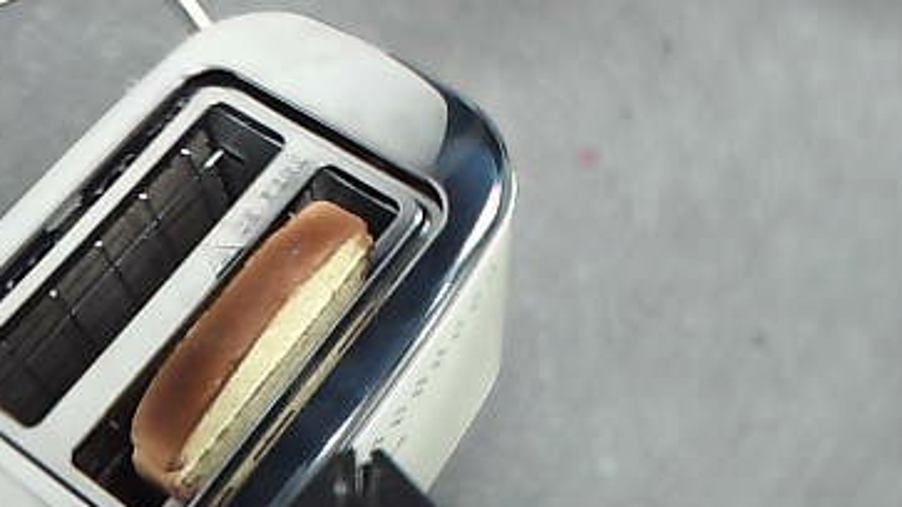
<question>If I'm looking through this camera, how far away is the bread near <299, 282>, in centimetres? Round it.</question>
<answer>Depth: 37 cm.</answer>
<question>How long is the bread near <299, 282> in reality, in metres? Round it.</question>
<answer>I make the bread near <299, 282> about 0.11 m.</answer>
